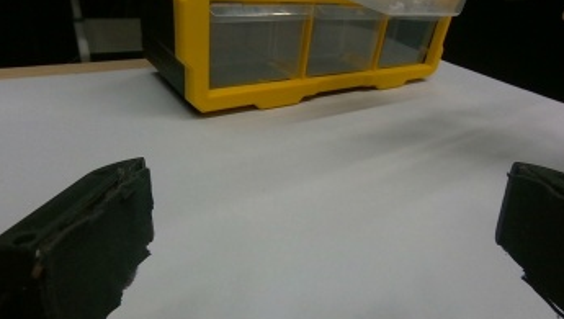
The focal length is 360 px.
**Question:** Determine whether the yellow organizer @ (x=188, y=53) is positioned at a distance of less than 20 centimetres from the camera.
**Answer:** no

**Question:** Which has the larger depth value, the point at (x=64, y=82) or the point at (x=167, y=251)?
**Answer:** the point at (x=64, y=82)

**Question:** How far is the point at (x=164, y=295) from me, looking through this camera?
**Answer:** 18.2 centimetres

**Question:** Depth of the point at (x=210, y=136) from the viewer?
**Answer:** 32.4 centimetres

